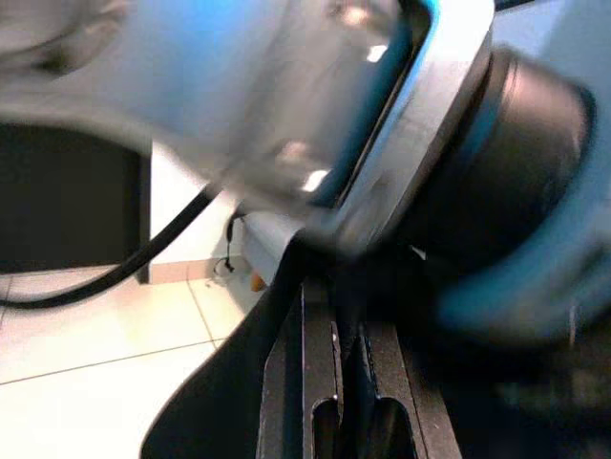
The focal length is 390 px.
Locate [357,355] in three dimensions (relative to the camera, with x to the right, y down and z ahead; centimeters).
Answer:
(1.0, 2.4, 7.3)

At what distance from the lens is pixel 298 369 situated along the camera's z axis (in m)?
0.071

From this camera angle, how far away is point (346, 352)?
75mm

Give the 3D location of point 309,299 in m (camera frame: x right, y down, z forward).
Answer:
(0.001, 0.016, 0.082)

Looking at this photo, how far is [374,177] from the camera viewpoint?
74 mm

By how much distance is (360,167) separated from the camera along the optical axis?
0.247 ft

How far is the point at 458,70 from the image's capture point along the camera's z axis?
2.66 inches

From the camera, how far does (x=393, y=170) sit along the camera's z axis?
0.073 meters

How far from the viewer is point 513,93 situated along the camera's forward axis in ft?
0.236

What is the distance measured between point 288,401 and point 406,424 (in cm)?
2.0

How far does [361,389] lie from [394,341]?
12 millimetres

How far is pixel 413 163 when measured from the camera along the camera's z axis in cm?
7.2

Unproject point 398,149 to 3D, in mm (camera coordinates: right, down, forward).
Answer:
(17, -14, 71)

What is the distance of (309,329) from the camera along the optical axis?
0.076m

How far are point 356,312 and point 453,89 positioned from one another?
4.7 centimetres
